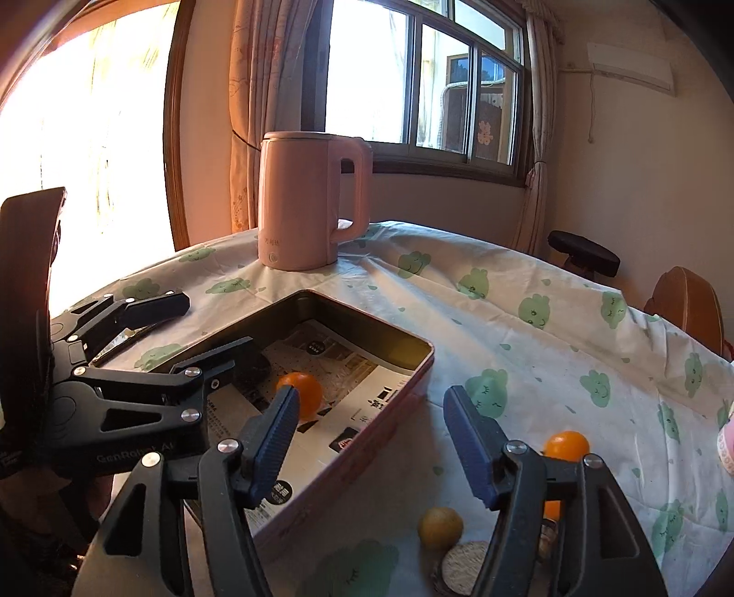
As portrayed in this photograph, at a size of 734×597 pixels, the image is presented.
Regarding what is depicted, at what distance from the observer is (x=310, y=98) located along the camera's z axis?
86.6cm

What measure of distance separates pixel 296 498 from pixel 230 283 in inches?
13.55

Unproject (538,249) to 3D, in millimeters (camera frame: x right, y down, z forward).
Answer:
(1440, -570, 2048)

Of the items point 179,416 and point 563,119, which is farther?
point 563,119

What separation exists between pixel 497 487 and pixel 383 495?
0.372ft

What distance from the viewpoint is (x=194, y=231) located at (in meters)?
0.897

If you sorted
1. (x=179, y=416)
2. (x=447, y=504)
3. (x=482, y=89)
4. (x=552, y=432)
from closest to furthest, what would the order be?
(x=179, y=416), (x=447, y=504), (x=552, y=432), (x=482, y=89)

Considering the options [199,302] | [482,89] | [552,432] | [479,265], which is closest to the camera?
[552,432]

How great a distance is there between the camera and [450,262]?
0.393m

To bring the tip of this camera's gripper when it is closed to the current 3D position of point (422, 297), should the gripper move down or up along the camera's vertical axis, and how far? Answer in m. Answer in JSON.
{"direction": "up", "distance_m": 0.061}

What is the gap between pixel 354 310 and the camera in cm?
24.9

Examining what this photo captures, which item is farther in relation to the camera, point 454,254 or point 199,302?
point 454,254

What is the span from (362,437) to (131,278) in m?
0.431

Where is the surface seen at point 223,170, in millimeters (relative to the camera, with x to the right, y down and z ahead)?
(-534, -533, 826)

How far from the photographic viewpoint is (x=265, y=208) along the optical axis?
389 mm

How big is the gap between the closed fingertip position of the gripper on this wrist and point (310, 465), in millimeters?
83

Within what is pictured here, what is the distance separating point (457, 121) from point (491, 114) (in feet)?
1.345

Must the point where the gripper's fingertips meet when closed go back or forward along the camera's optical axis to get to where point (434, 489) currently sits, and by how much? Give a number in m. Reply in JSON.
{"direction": "forward", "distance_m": 0.026}

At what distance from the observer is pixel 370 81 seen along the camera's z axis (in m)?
1.014

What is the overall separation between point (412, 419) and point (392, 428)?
0.095 ft

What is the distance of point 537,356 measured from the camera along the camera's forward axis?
271 millimetres

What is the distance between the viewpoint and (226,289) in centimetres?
36.0

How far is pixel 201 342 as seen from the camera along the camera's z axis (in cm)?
19.6

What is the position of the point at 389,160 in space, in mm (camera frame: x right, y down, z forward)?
(92, -745, 1201)

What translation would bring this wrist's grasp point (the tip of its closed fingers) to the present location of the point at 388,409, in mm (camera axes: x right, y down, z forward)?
(10, 20, 35)

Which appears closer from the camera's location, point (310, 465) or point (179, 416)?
point (179, 416)

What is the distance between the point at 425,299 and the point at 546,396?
187 mm
